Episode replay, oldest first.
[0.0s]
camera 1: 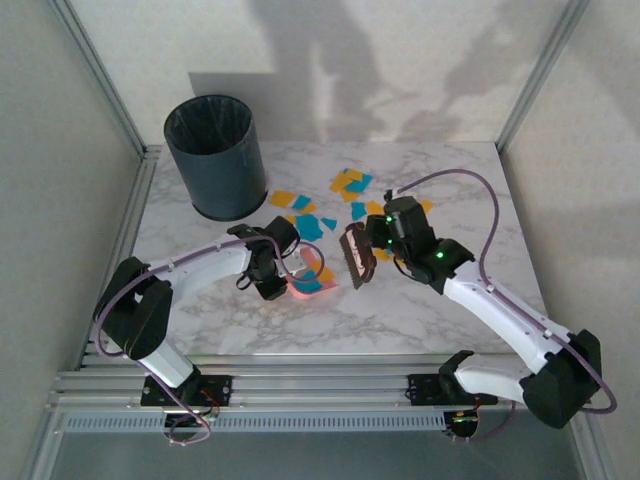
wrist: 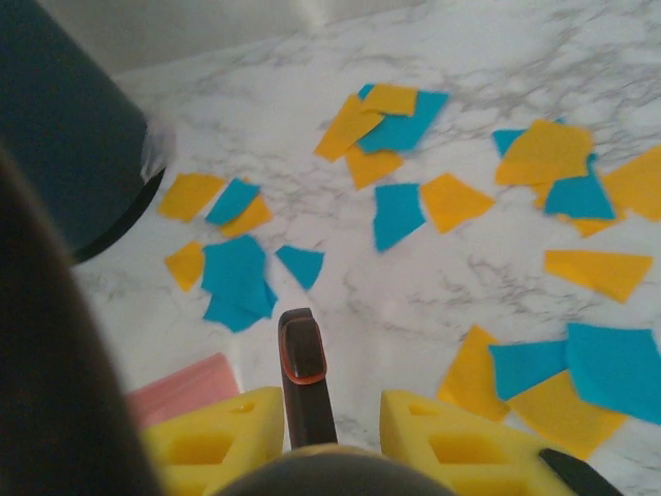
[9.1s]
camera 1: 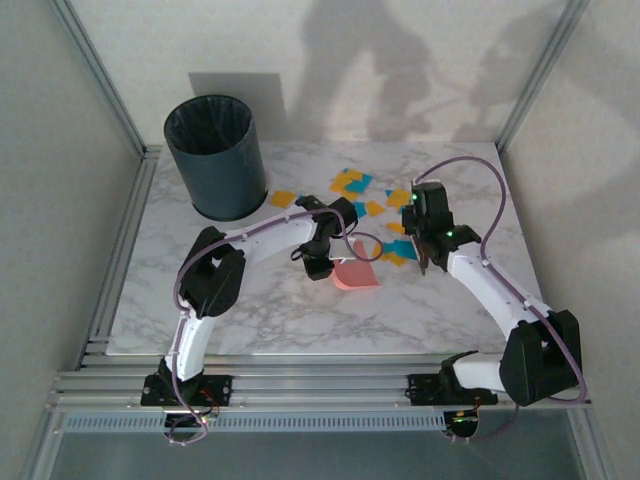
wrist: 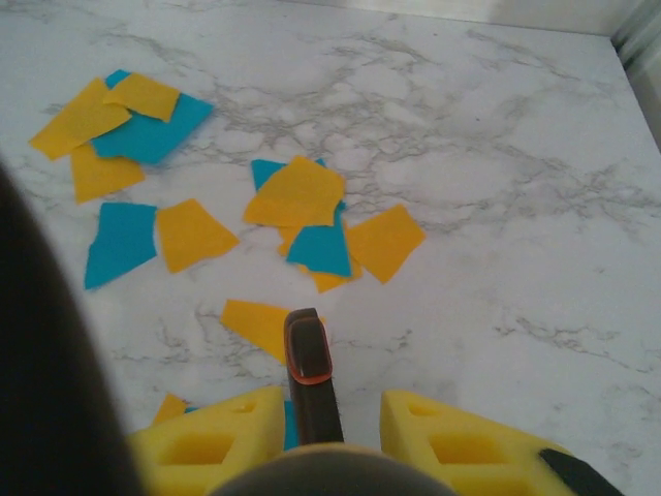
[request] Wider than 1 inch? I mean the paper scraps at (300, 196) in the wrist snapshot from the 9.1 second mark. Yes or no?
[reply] Yes.
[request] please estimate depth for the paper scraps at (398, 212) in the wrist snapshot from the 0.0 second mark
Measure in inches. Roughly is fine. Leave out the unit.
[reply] 14
